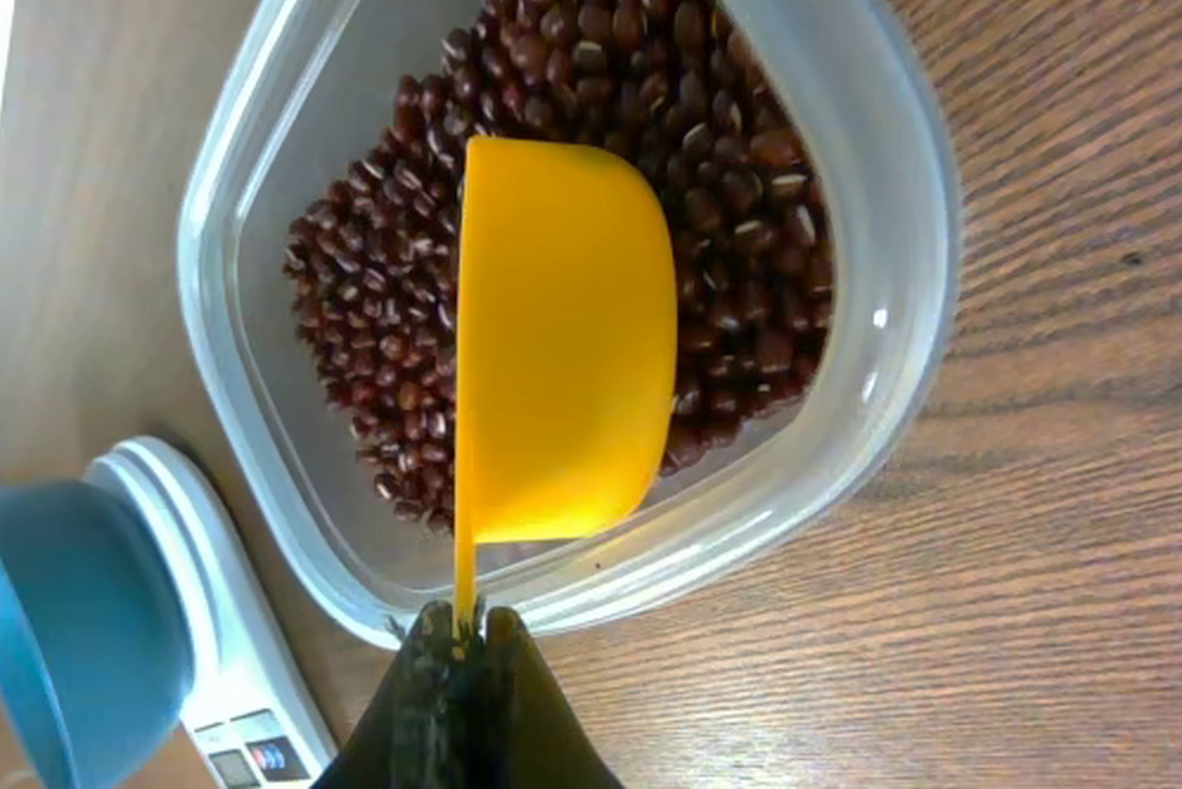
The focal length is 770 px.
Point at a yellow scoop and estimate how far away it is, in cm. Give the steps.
Pixel: (569, 290)
Opposite edges: (564, 535), (569, 144)
Size in pixels = √((569 - 564)² + (535 - 144)²) = 391 px
Physical size ≈ 5.9 cm
Distance = focal length × physical size / size in pixels = 770 × 5.9 / 391 = 11.6 cm
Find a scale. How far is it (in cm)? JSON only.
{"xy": [254, 721], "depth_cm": 38.0}
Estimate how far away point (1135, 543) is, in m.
0.127
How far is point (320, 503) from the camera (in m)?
0.189
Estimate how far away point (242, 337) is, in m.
0.192
